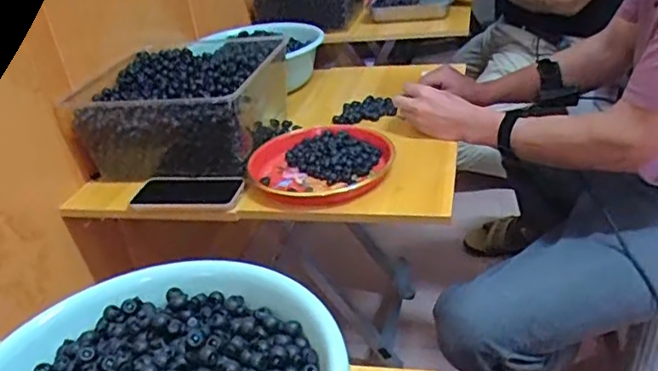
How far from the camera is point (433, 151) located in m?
0.938

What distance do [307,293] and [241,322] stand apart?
6.2 centimetres

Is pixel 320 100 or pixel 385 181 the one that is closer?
pixel 385 181

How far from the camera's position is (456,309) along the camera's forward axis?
763mm

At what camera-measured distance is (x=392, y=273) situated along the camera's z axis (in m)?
1.335

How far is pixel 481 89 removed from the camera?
106.7 cm

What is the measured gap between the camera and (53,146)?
2.897 feet

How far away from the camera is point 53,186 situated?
88.1cm

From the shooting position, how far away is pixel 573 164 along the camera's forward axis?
0.821m

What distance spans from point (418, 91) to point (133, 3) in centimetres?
59.6

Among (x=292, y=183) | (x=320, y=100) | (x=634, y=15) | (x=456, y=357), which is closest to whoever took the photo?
(x=456, y=357)

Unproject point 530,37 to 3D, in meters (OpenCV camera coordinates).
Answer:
(0.536, -0.393, 1.549)

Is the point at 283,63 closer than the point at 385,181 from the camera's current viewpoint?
No

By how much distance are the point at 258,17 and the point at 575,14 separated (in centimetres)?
81.0

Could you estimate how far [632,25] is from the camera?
96.5 cm

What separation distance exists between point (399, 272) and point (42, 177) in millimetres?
789

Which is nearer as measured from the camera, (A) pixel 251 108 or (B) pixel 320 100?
(A) pixel 251 108

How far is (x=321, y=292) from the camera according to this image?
3.726 feet

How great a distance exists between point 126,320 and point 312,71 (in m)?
0.736

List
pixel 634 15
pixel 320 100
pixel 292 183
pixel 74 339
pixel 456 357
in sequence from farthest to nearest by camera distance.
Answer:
1. pixel 320 100
2. pixel 634 15
3. pixel 292 183
4. pixel 456 357
5. pixel 74 339

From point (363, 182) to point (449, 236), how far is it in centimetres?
76.7

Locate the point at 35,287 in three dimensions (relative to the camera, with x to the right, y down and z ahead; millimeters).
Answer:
(-426, 147, 843)

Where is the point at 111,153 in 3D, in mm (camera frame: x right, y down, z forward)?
(-337, -50, 903)
